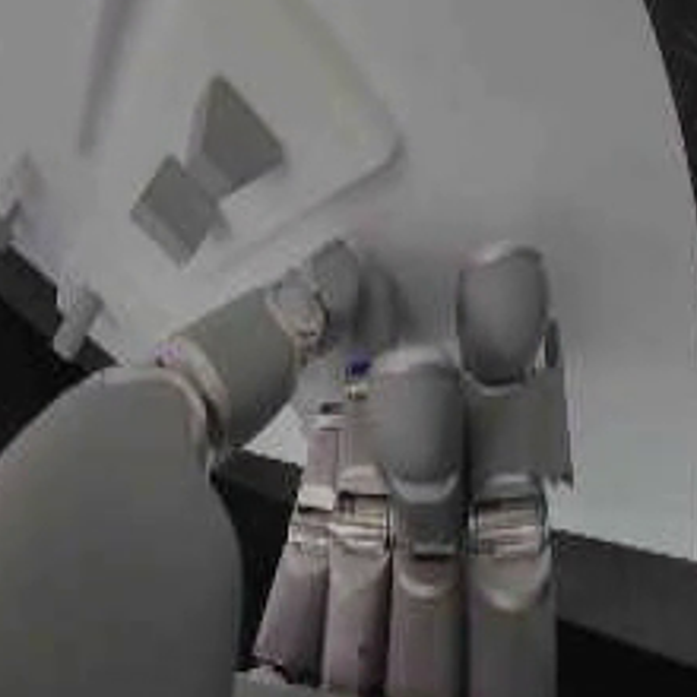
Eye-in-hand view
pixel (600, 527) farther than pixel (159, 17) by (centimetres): 8
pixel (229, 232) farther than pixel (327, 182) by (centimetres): 3
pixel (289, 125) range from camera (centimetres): 9
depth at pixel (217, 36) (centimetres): 8
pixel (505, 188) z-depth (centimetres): 9
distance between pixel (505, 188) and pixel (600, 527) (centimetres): 13
